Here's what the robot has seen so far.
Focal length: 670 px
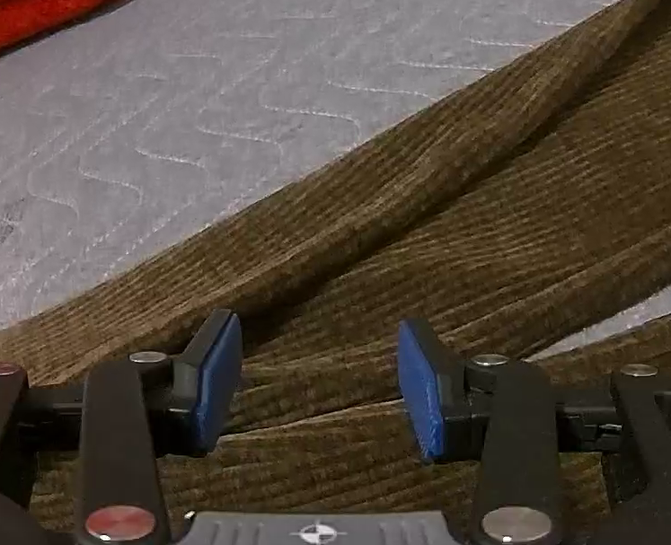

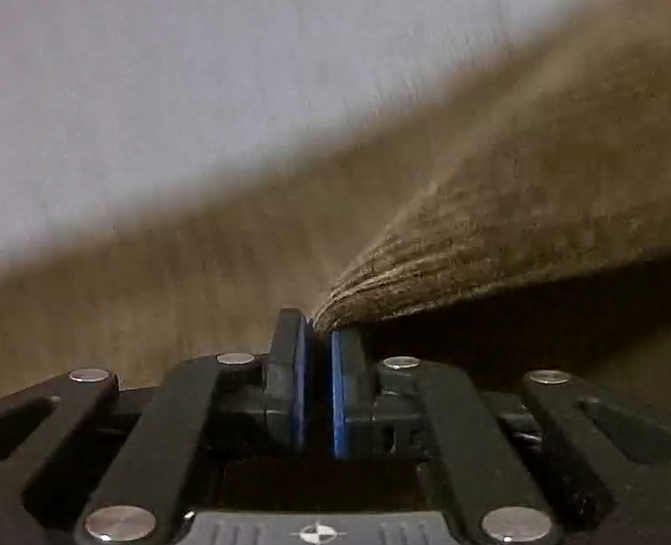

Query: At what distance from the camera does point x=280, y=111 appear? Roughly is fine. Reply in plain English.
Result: 35cm or so.
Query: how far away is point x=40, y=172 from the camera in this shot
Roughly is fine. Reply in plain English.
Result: Estimated at 39cm.
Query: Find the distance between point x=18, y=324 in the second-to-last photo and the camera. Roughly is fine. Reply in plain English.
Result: I'd say 35cm.
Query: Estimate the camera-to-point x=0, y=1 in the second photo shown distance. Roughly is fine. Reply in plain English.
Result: Its depth is about 57cm.
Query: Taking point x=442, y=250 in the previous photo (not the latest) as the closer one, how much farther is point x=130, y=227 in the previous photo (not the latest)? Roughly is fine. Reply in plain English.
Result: Close to 9cm.
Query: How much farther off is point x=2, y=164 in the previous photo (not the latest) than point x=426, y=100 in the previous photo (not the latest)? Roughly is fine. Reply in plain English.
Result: Approximately 12cm.
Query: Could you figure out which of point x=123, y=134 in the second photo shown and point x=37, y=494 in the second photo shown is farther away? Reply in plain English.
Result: Point x=123, y=134 in the second photo shown is deeper.
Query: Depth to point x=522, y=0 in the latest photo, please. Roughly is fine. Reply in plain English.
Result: Maybe 33cm.
